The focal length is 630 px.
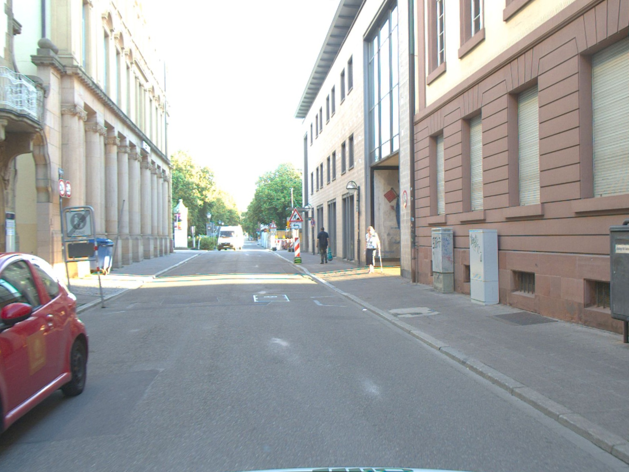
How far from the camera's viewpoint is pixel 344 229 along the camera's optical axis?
112 ft

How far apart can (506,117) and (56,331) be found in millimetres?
9561

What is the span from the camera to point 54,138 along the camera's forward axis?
73.6 feet

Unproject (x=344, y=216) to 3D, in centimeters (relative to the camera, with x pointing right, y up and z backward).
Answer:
(162, 98, -3415)

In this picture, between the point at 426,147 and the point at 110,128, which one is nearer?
the point at 426,147

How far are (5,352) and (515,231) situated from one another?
983 cm

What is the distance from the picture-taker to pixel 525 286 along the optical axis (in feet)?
39.9

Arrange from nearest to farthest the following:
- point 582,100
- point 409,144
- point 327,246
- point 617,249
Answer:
1. point 617,249
2. point 582,100
3. point 409,144
4. point 327,246

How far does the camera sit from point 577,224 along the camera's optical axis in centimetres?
998

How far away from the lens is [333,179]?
36995mm

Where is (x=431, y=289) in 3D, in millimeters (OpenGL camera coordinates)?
(3004, -1308, -16306)

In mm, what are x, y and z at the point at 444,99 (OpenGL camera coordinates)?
(3347, 3348, -16298)

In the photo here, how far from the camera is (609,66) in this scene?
30.8 ft

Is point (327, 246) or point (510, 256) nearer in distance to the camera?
point (510, 256)

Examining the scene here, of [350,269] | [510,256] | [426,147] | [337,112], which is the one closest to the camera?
[510,256]

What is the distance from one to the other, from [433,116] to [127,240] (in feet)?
68.5

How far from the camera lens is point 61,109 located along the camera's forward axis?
23.1 meters

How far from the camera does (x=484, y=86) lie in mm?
13697

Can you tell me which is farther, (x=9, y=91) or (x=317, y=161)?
(x=317, y=161)

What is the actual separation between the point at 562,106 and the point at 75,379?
8.12 m

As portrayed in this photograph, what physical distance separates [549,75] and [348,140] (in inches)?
836

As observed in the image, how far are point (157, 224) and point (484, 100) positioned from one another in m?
36.9

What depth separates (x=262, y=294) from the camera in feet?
56.2
